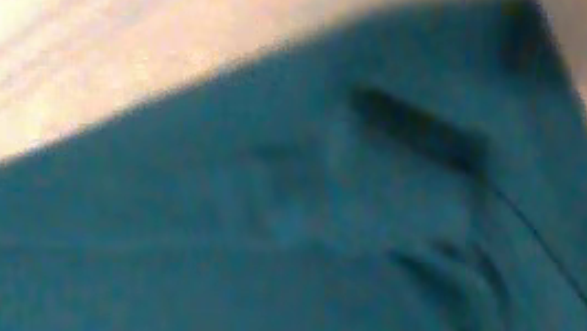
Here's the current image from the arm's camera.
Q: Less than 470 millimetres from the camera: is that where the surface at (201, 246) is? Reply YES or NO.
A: YES
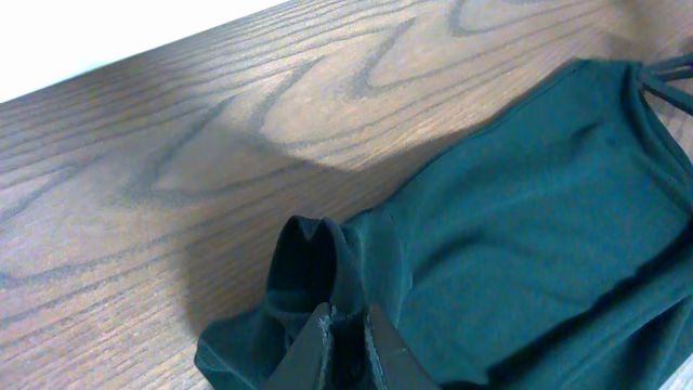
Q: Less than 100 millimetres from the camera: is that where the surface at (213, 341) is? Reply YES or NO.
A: NO
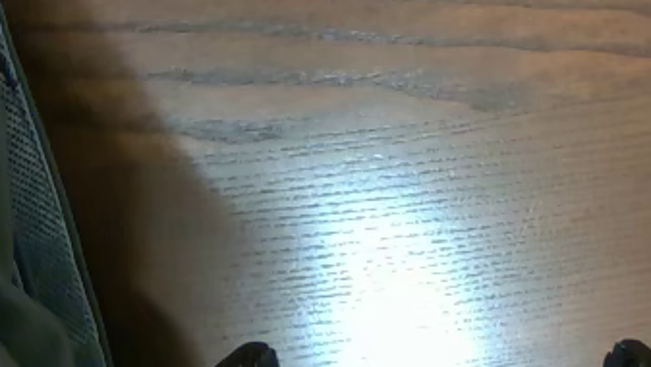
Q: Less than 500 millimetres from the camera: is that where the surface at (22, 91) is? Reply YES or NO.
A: YES
